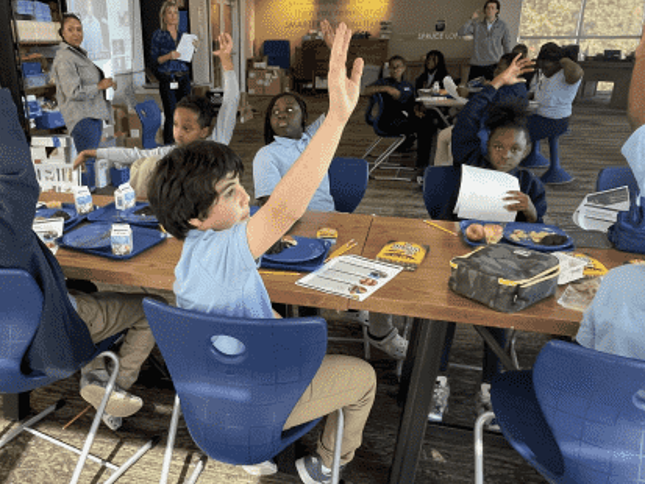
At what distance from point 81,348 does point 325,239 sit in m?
0.93

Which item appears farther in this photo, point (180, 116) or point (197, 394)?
point (180, 116)

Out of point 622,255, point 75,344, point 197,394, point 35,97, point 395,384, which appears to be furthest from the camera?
point 35,97

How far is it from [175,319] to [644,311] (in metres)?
1.04

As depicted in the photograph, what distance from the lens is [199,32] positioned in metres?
9.73

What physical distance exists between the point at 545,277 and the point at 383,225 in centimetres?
77

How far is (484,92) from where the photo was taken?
2935mm

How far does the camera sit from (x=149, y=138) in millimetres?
4785

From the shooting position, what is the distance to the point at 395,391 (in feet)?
8.08

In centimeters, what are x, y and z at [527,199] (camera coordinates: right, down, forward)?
(85, -18, 227)

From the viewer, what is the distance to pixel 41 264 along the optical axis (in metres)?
1.53

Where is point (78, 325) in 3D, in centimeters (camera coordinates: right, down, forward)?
(-81, 28, 167)

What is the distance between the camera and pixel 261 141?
7617mm

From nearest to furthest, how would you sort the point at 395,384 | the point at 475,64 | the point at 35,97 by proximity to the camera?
the point at 395,384 → the point at 35,97 → the point at 475,64

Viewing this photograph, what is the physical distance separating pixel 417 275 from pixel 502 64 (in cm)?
403

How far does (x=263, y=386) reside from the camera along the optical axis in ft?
3.93

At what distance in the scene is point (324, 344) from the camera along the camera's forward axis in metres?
1.17

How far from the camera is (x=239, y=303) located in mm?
1274

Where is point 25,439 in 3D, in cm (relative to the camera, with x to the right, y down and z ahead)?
(-120, 80, 204)

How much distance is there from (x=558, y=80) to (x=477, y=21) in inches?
122

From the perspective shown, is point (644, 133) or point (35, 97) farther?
point (35, 97)

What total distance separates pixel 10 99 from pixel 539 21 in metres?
12.6

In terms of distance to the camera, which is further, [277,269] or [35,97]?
[35,97]
